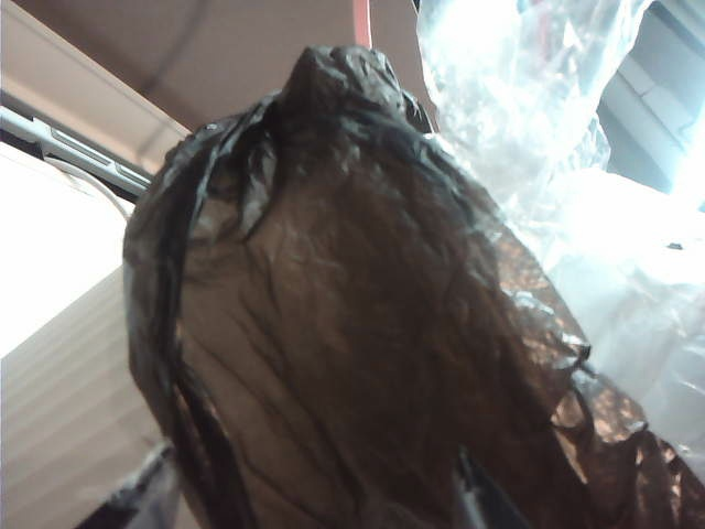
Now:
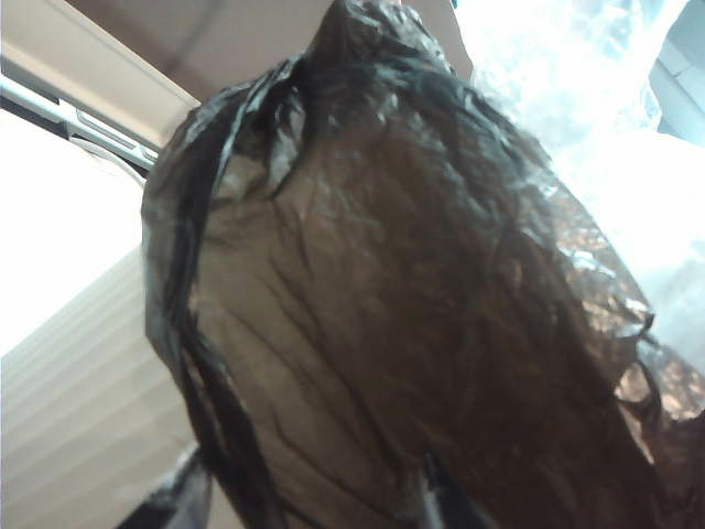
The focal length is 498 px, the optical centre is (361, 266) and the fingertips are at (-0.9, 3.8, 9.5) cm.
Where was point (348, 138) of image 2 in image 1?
[315, 187]
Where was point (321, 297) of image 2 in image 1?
[287, 332]
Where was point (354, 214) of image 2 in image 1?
[319, 257]
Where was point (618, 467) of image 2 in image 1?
[555, 487]
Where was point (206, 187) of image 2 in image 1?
[183, 230]
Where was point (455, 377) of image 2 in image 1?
[410, 407]
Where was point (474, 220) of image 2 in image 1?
[427, 264]
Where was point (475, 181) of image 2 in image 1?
[428, 227]
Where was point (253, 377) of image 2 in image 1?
[223, 407]
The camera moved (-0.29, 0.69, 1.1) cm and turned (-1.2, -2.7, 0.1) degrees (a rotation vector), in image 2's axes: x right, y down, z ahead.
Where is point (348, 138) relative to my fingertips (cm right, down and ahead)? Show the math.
Same point in image 1: (315, 187)
Lens distortion: small
Corrected for the turn = (315, 187) rotated by (1.2, 2.7, -0.1) degrees = (338, 177)
Parallax in y = 177 - 138 = 39 px
Pixels from centre = 177 - 266 = -89 px
Depth = (focal length · move down - pixels from centre · move ahead) / parallax = (498 · 0.69 - (-89) · 1.1) / 39 = (343.62 - (-97.9)) / 39 = 441.52 / 39 = 11.3 cm
Right of the camera = (x - centre x) · depth / focal length = (348 - 361) · 11.3 / 498 = -0.3 cm
Down from the camera = (y - centre y) · depth / focal length = (138 - 266) · 11.3 / 498 = -2.9 cm
Offset = (right, down, depth) - fingertips = (-0.3, -2.9, 11.3) - (-0.9, 3.8, 9.5) = (0.6, -6.7, 1.8) cm
Between the fingers? no
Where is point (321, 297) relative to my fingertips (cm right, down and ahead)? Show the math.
Same point in image 1: (287, 332)
Lens distortion: small
Corrected for the turn = (287, 332) rotated by (1.2, 2.7, -0.1) degrees = (311, 321)
Parallax in y = 321 - 297 = 24 px
Pixels from centre = 321 - 266 = 55 px
Depth = (focal length · move down - pixels from centre · move ahead) / parallax = (498 · 0.69 - 55 · 1.1) / 24 = (343.62 - 60.5) / 24 = 283.12 / 24 = 11.8 cm
Right of the camera = (x - centre x) · depth / focal length = (321 - 361) · 11.8 / 498 = -0.9 cm
Down from the camera = (y - centre y) · depth / focal length = (297 - 266) · 11.8 / 498 = 0.7 cm
Offset = (right, down, depth) - fingertips = (-0.9, 0.7, 11.8) - (-0.9, 3.8, 9.5) = (0.0, -3.1, 2.3) cm
Between the fingers? no
